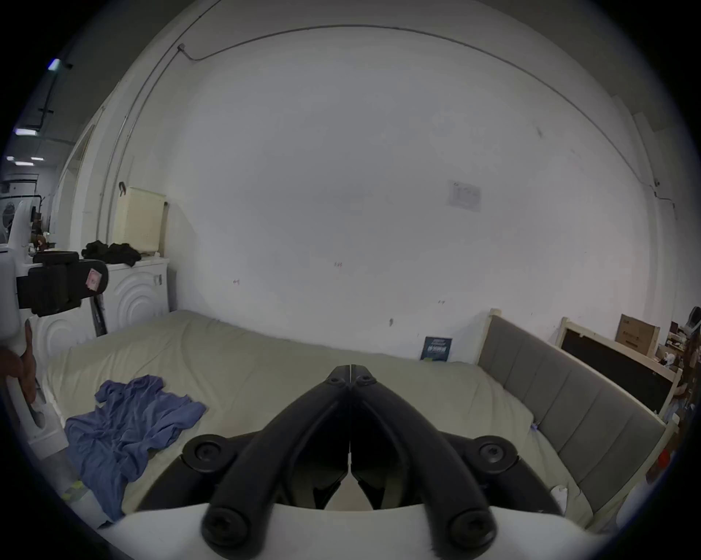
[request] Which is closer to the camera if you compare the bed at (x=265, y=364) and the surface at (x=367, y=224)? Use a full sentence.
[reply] In the comparison between the bed at (x=265, y=364) and the surface at (x=367, y=224), the closer to the camera is the bed at (x=265, y=364).
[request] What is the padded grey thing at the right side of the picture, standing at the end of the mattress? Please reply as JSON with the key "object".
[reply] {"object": "headboard"}
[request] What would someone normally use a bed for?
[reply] Sleeping or resting
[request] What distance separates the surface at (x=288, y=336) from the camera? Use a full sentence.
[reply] The distance from the camera to the surface at (x=288, y=336) is 48.4 inches.
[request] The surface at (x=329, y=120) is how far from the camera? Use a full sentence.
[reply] Looking through the camera, the surface at (x=329, y=120) is about 41.4 inches away.
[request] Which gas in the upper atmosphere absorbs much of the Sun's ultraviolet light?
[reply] Ozone
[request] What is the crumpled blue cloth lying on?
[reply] The crumpled blue cloth is lying on the bed.
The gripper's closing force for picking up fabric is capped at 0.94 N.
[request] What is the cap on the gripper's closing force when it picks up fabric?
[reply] The closing force is capped at 0.94 N.
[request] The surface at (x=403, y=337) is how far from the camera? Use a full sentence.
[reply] Relative to the camera, the surface at (x=403, y=337) sits at a depth of 45.8 inches.
